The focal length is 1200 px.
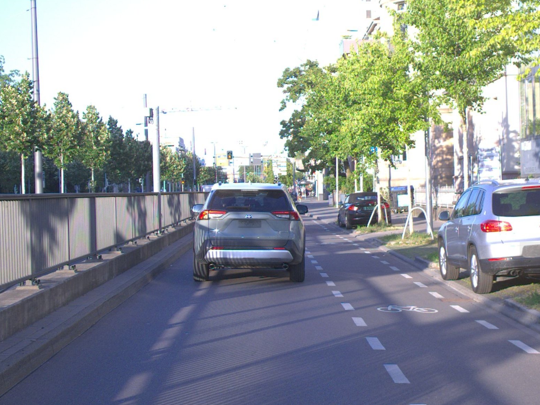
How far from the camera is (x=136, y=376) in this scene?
981cm

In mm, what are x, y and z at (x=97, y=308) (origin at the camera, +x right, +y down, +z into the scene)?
(-1998, 1220, 13941)

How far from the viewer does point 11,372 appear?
909cm

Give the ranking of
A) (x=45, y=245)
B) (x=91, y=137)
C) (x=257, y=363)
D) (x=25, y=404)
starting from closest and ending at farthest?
(x=25, y=404)
(x=257, y=363)
(x=45, y=245)
(x=91, y=137)

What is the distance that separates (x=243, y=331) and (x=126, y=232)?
7637 millimetres

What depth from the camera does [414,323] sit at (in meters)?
14.0

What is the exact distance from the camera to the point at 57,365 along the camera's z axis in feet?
33.8

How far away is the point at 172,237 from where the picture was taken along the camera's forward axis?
27.1 metres

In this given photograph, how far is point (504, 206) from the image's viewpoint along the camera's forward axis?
17.5 metres

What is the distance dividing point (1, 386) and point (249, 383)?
2.00 metres

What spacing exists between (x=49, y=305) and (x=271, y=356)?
2665 millimetres

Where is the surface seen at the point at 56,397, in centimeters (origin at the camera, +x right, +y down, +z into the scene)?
(-157, 143, 887)

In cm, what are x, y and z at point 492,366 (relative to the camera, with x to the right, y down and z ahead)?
(198, 145, 1063)

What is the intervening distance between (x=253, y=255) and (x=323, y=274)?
133 inches

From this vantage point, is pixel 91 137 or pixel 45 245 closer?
pixel 45 245

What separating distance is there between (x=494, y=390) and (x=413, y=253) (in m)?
19.2

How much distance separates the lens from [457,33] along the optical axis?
23179mm

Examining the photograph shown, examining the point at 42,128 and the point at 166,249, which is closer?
the point at 166,249

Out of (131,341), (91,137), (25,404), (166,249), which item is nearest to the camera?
(25,404)

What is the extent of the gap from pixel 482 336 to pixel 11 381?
5876mm

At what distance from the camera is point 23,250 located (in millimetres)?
12080

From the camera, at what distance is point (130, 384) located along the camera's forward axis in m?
9.45
